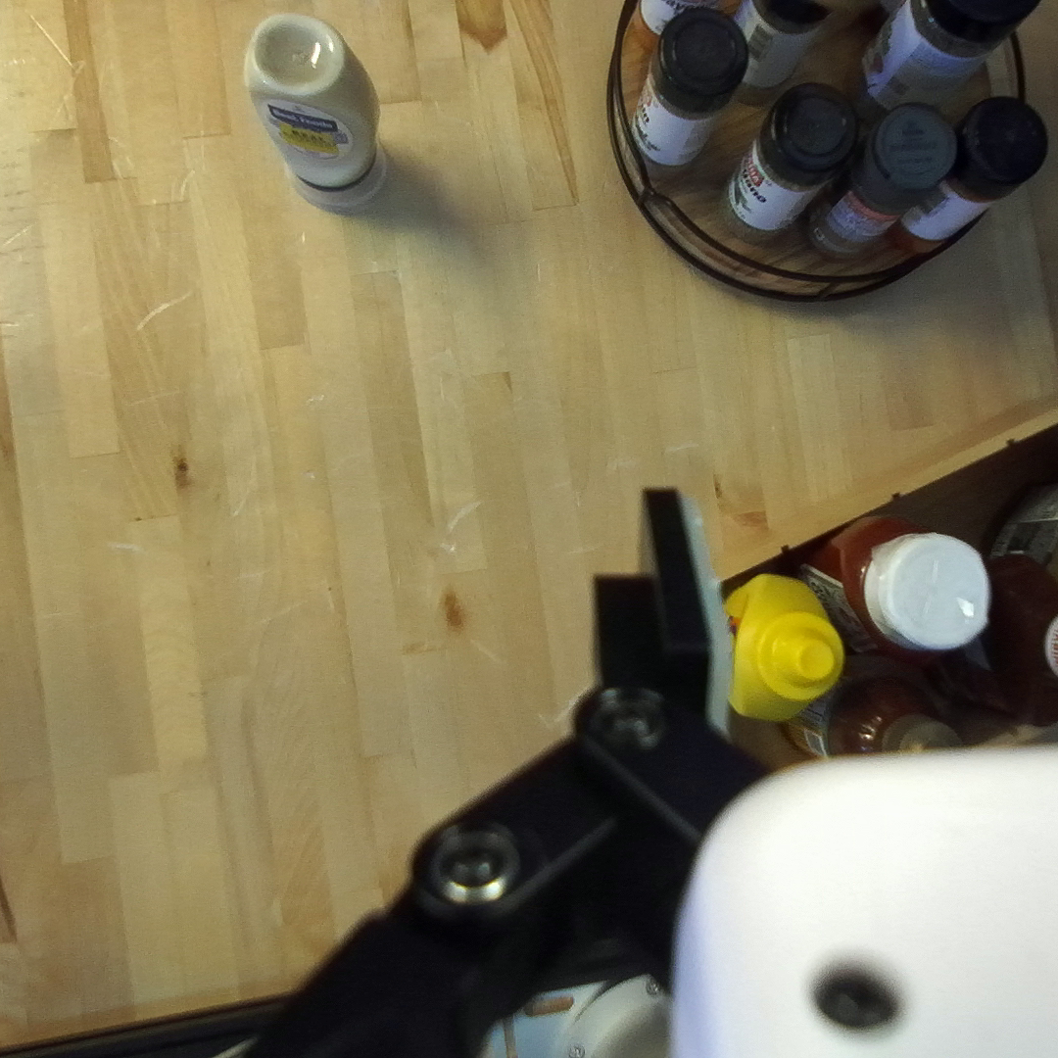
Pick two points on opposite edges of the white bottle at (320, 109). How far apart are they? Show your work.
Physical size ≈ 5.8 cm
Opposite edges: (270, 135), (371, 84)
Apparent size = √((371 − 270)² + (135 − 84)²) = 113 px
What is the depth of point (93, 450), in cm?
58.3
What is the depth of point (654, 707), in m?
0.117
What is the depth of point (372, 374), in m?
0.599
